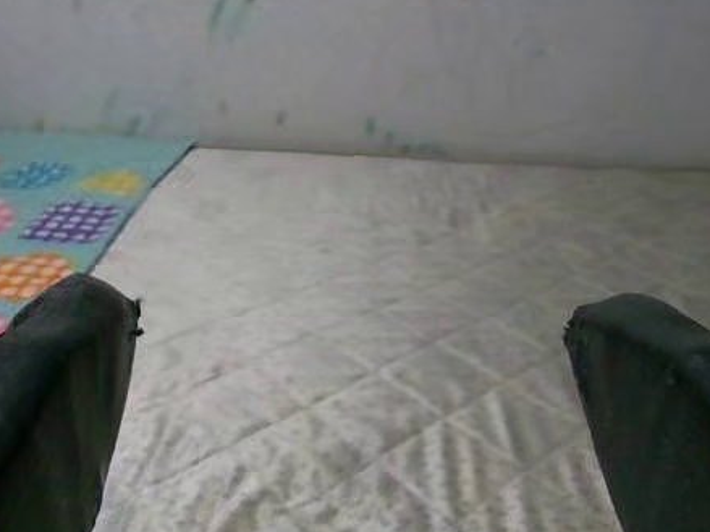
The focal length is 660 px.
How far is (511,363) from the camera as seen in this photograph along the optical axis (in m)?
0.75

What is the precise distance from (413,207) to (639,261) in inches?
13.94

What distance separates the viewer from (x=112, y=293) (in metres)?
0.09

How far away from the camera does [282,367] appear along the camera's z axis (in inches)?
28.30

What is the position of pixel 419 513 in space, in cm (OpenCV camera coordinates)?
(5.4, 20.9, 55.5)

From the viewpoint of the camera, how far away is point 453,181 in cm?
124.0

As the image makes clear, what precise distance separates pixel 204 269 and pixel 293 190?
1.046 ft

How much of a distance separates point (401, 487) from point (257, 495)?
0.415 ft

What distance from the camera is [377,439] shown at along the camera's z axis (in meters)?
0.63

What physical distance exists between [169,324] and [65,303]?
2.402ft

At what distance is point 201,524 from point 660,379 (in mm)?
518

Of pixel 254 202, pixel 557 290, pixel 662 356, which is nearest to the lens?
pixel 662 356

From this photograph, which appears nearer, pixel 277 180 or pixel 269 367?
pixel 269 367

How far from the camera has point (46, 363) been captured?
2.66 inches

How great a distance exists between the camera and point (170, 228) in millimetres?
1012

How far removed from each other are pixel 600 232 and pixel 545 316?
11.65 inches

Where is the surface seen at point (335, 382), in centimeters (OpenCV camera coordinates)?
(-2.1, 12.5, 70.1)

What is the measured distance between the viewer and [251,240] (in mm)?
991

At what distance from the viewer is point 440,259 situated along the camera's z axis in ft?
3.16

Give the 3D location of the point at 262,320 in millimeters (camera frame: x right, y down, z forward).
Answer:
(-113, 68, 798)

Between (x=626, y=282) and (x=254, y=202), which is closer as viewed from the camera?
(x=626, y=282)

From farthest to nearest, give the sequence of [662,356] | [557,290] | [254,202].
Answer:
1. [254,202]
2. [557,290]
3. [662,356]

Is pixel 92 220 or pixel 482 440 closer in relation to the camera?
pixel 482 440
